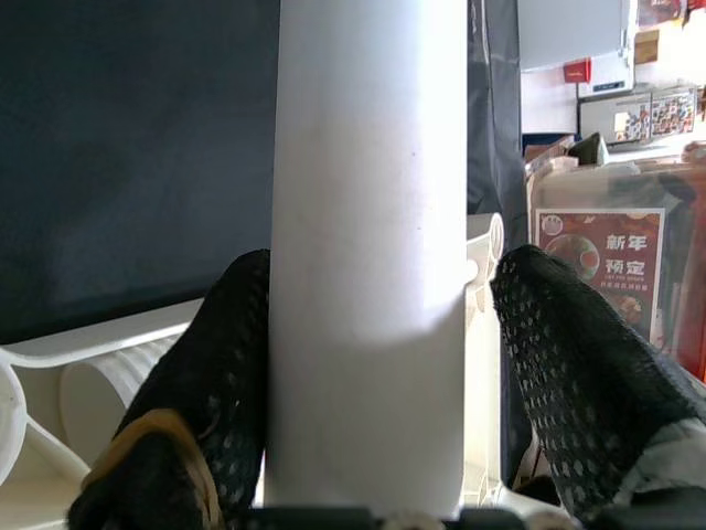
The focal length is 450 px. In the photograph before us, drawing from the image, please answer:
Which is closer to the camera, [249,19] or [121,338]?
[121,338]

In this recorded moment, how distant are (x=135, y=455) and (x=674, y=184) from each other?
0.90m

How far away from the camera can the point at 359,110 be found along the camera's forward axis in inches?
2.80

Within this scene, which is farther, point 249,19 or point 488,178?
point 488,178

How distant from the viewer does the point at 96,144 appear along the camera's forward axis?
0.557ft

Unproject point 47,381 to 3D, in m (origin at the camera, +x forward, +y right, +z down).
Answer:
(0.125, -0.089, 0.036)

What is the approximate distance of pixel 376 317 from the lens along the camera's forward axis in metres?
0.07

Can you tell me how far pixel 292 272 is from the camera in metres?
0.07

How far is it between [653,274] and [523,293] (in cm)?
82.9

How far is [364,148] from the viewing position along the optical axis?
7.1 centimetres

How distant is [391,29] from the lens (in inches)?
2.81

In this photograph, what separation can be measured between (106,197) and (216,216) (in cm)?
5.5

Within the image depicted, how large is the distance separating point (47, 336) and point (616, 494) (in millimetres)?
174

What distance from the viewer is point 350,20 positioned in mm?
71

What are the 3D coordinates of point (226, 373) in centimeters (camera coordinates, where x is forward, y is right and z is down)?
(6.3, -1.9, 1.7)

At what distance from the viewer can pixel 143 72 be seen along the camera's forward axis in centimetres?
18.6

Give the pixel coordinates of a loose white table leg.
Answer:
[370, 221]

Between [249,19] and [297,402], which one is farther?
[249,19]
